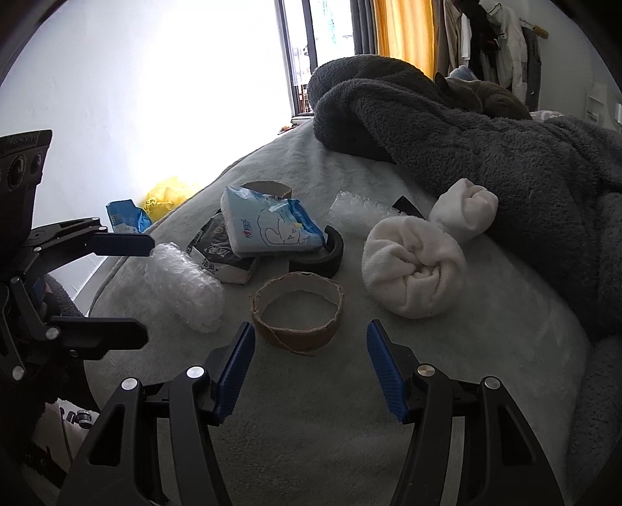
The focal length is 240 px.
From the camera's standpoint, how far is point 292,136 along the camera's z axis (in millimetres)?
430

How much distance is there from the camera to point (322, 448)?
0.291ft

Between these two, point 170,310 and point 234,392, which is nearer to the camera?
point 234,392

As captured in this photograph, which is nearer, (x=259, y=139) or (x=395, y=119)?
(x=395, y=119)

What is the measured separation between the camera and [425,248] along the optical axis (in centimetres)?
12.5

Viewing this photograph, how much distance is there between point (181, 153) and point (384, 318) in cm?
140.7

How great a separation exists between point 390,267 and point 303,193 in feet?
0.52

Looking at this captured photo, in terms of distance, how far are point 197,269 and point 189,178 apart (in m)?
1.37

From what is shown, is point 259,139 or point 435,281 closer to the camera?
point 435,281

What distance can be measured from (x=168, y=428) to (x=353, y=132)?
385 mm

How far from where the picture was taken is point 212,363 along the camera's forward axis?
0.08m

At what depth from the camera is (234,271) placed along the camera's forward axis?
0.500 feet

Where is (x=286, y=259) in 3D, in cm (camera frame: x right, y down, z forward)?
(-1.8, -0.2, 17.6)

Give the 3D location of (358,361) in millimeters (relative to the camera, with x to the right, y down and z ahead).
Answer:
(26, 54, 121)

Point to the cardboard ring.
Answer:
(297,313)

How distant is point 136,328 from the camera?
82mm

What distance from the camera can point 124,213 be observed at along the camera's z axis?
0.65m

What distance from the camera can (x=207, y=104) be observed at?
1.15m
